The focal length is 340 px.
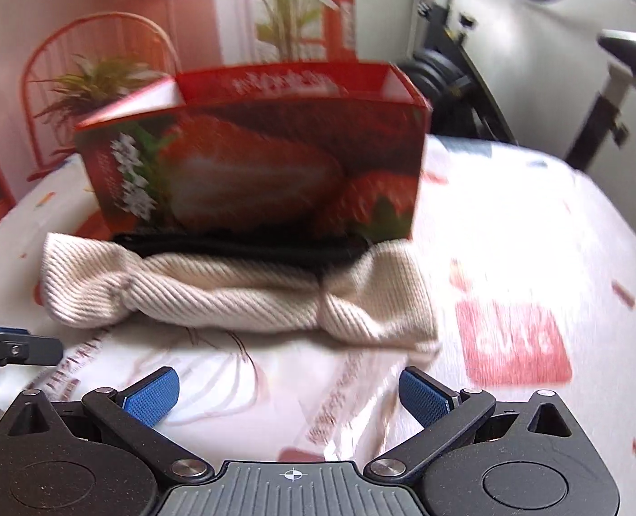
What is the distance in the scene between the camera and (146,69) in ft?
2.152

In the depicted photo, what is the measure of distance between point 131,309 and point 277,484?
18.6cm

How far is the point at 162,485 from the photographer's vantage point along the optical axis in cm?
5.0

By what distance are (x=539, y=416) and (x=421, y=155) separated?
201mm

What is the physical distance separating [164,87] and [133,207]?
0.209 m

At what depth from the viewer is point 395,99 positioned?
210 mm

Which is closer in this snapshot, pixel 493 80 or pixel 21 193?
pixel 21 193

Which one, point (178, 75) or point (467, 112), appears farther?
point (467, 112)

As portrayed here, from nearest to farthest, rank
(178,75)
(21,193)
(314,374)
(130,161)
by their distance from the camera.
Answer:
(314,374)
(130,161)
(178,75)
(21,193)

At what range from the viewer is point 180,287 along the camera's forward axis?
195mm

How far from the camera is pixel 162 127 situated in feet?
0.774

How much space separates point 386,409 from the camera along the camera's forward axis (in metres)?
0.169

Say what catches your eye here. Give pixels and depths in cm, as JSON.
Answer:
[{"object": "box", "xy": [259, 163], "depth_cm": 25.2}, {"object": "cloth", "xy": [237, 290], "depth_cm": 20.1}, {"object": "bag", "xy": [259, 390], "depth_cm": 17.9}]

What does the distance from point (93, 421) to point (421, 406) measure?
10.5cm

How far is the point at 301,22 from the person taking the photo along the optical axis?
0.740 meters

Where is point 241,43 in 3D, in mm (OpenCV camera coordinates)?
(-180, -554, 719)

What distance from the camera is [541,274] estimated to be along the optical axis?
0.873 ft

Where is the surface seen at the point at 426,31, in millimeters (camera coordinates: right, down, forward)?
(363, -738, 875)
